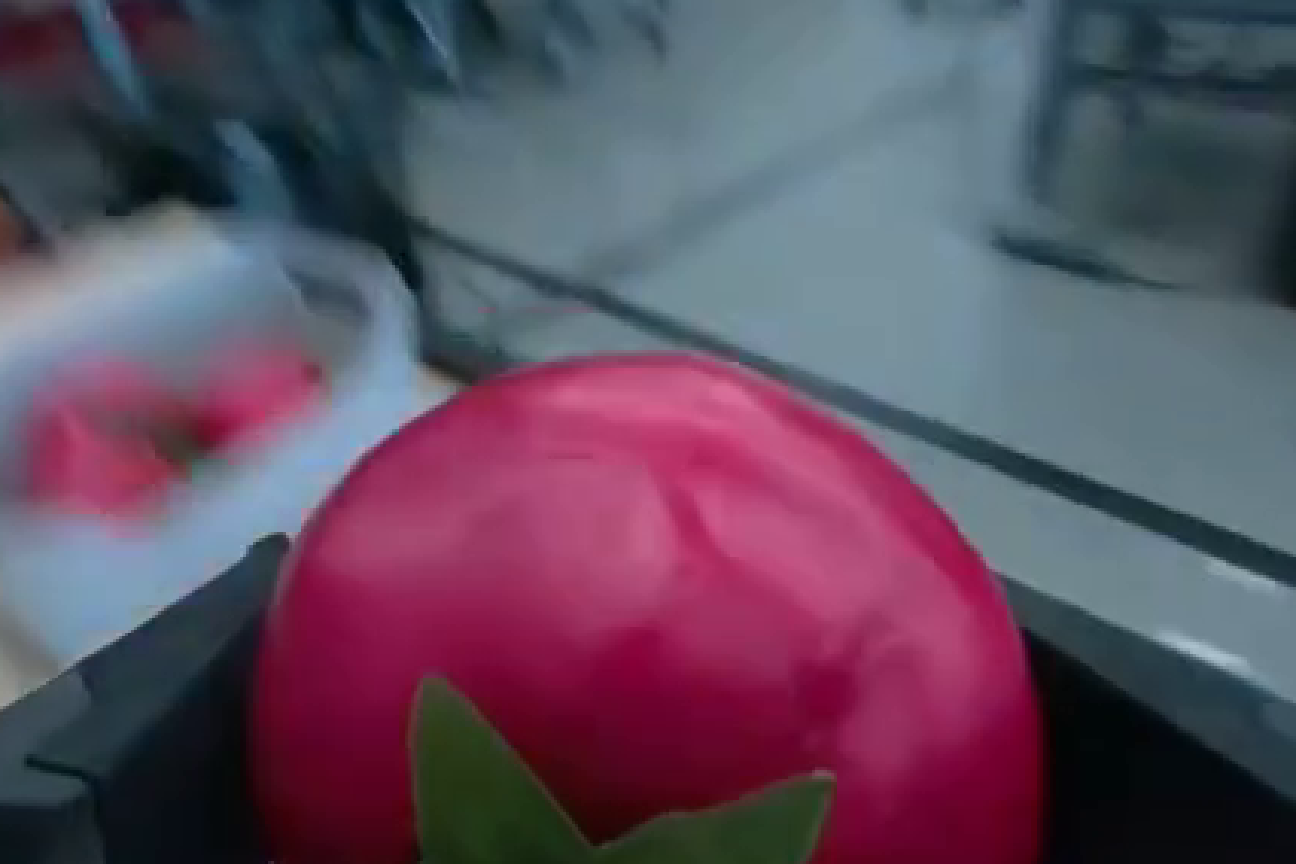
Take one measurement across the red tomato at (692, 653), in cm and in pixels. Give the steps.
Actual size ≈ 6.0 cm
Endpoints: (280, 588), (1034, 707)
Size in pixels = √((1034 − 280)² + (707 − 588)²) = 763 px
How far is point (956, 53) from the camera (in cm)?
340.3
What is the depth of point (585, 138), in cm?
312.7
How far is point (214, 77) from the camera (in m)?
2.273
